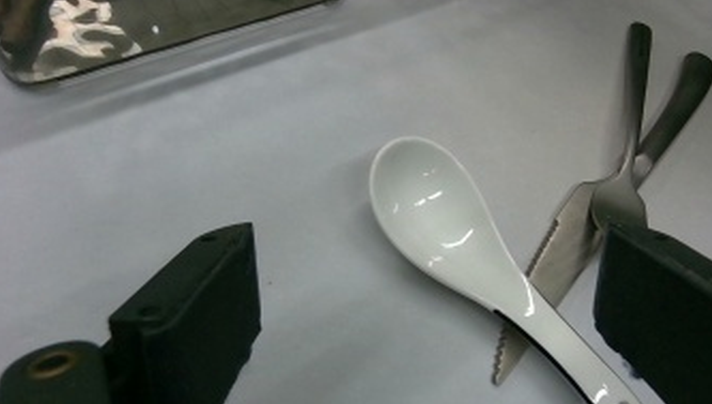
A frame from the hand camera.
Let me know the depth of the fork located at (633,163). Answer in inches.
The depth is 7.9 in.

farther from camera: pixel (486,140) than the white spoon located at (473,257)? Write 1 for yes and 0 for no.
1

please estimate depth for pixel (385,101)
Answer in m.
The depth is 0.207 m.

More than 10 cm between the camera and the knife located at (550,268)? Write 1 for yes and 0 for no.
1

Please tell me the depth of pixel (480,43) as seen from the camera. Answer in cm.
Depth: 23.7 cm.

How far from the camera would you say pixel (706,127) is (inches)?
It's roughly 8.9 in from the lens.

